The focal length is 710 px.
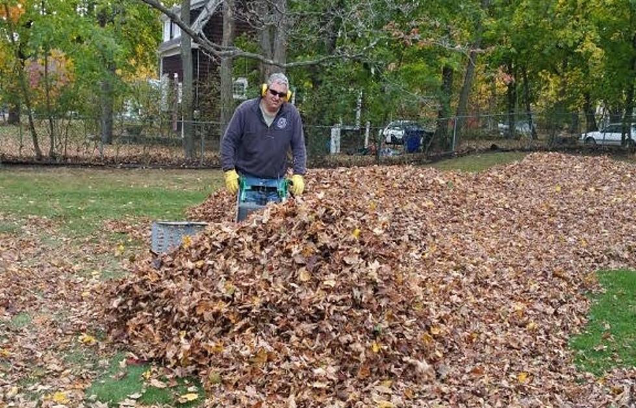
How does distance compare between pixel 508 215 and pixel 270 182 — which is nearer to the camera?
pixel 270 182

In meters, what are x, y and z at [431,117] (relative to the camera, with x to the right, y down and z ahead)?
(3.11, -2.37, 19.53)

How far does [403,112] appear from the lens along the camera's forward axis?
61.7ft

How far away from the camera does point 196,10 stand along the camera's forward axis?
27453mm

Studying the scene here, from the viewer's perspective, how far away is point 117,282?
18.4 ft

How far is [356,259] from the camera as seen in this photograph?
5.07m

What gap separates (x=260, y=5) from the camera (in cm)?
1591

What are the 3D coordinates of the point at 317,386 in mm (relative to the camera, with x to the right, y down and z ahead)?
(-4, 1067, 4168)

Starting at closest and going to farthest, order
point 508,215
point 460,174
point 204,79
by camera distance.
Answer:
point 508,215
point 460,174
point 204,79

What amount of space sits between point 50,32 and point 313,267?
40.8 ft

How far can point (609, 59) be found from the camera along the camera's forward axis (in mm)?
22172

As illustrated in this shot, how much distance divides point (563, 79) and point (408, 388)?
22098 mm

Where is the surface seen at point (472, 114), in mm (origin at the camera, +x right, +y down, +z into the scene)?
(4726, -2740, 21797)

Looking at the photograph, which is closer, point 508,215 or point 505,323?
point 505,323

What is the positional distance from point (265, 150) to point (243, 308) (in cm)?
176

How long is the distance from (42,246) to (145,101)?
909 centimetres

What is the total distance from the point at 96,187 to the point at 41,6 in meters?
5.28

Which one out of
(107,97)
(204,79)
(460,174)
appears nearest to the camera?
(460,174)

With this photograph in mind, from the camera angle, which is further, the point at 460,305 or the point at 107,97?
the point at 107,97

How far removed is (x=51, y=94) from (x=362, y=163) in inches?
299

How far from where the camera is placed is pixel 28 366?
15.2 ft

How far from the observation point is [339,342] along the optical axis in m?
4.54

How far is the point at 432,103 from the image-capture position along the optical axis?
16.9 metres
